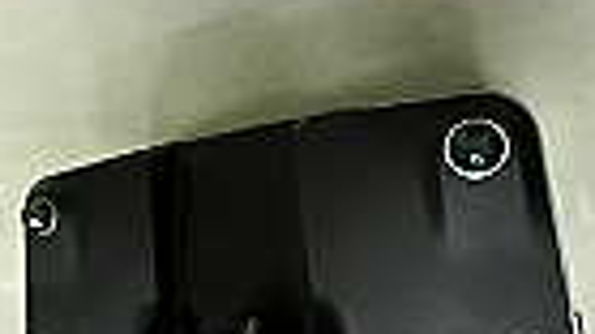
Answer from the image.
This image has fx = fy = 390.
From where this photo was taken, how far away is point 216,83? 76.1 cm.
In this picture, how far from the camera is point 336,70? 68.1 cm.
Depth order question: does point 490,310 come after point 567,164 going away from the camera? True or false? False.
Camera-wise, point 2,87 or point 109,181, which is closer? Point 109,181.
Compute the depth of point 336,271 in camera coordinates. 37.5 cm.
